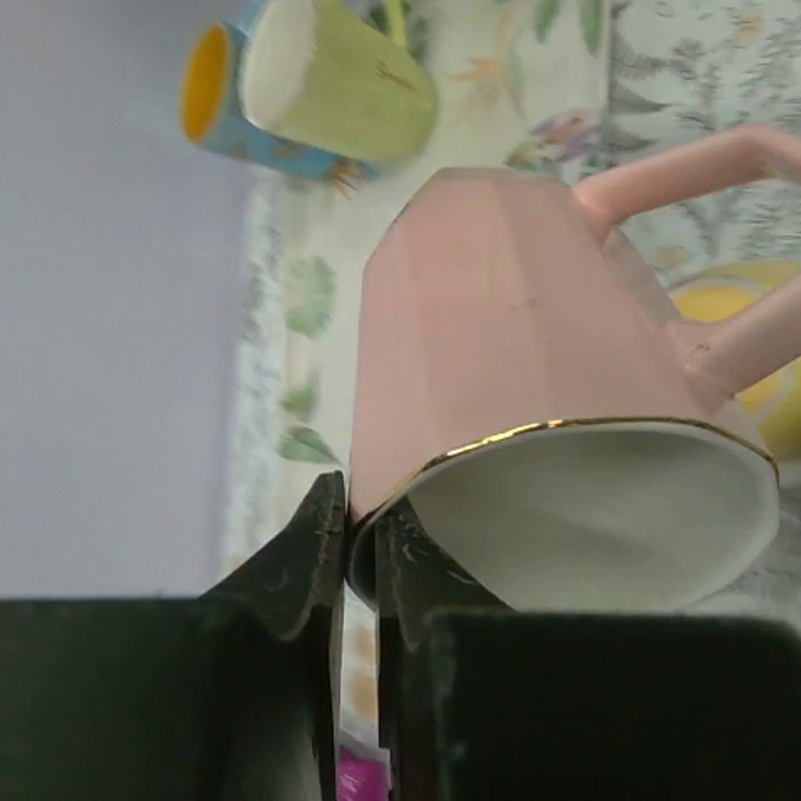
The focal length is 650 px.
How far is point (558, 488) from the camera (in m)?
0.17
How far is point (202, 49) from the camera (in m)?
0.48
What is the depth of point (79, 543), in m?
0.61
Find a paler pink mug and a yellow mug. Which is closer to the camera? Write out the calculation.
Paler pink mug: pixel (559, 429), depth ≈ 9.9 cm
Yellow mug: pixel (334, 84), depth ≈ 38.0 cm
Compare the depths: 9.9 < 38.0
Closer to the camera: paler pink mug
